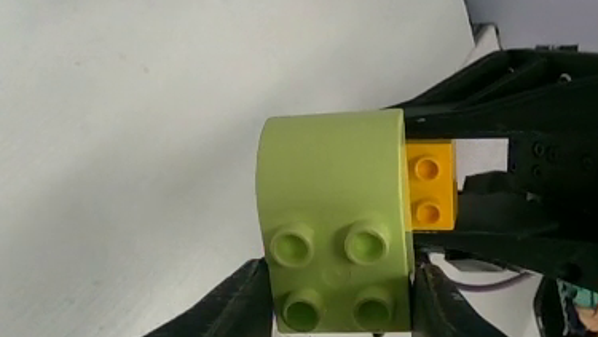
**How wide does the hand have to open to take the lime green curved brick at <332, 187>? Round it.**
3 cm.

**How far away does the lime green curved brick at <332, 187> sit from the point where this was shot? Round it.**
13 cm.

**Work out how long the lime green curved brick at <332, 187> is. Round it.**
5 cm.

